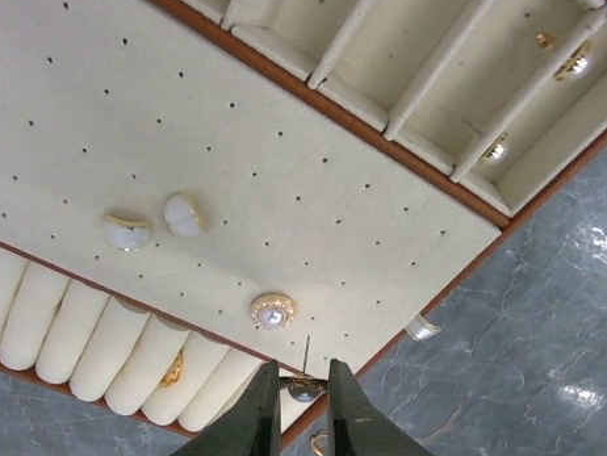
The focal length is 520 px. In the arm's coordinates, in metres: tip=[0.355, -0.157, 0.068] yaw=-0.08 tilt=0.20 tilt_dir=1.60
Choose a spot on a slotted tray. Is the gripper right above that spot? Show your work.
Slotted tray: at (80, 90)
Spot straight below the gripper: (308, 293)
Error right in the image ~ -0.059 m
Error up in the image ~ 0.068 m
Image right, in the arm's axes = (cos(yaw), sin(yaw)) = (cos(-0.08), sin(-0.08)) = (0.997, -0.080)
Image up, in the arm's axes = (-sin(yaw), cos(yaw)) = (0.080, 0.997)
Move = error right * image right + error up * image up = -0.059 * (0.997, -0.080) + 0.068 * (0.080, 0.997) = (-0.053, 0.073) m
Target = tip + move = (0.355, -0.157) + (-0.053, 0.073) = (0.302, -0.084) m
Length of the move = sqrt((-0.053)**2 + 0.073**2) = 0.090 m
Lined up (within 0.02 m)? 0.090 >= 0.02, so no
